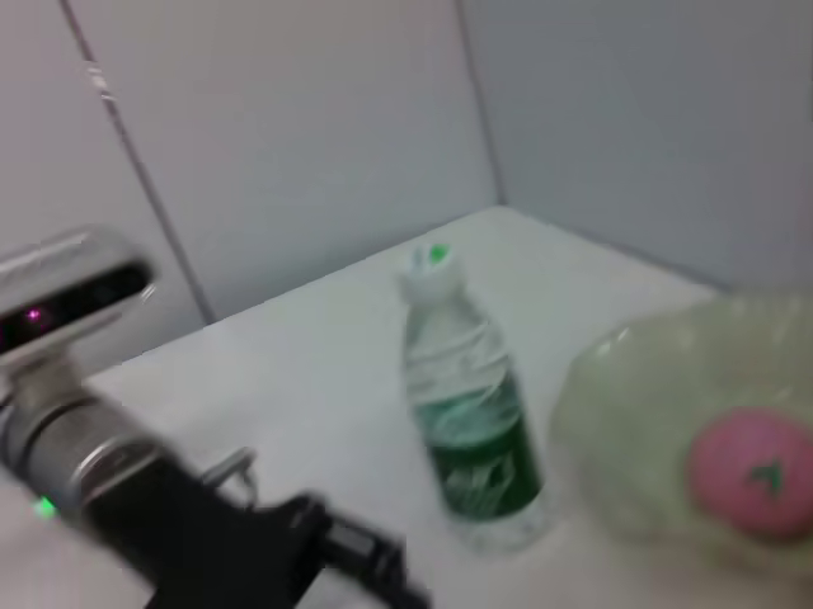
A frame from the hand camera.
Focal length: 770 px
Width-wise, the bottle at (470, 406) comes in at 6 centimetres.
